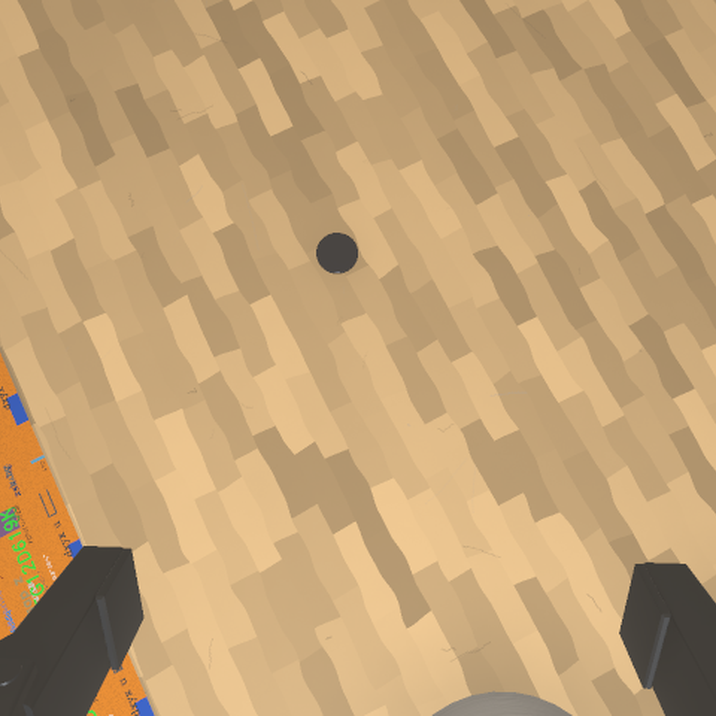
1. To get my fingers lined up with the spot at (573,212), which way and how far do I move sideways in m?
0.085 m to the right.
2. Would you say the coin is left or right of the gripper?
Left.
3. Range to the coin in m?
0.266 m.
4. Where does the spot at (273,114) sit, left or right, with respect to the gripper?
Left.
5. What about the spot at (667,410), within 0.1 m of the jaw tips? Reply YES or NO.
NO.
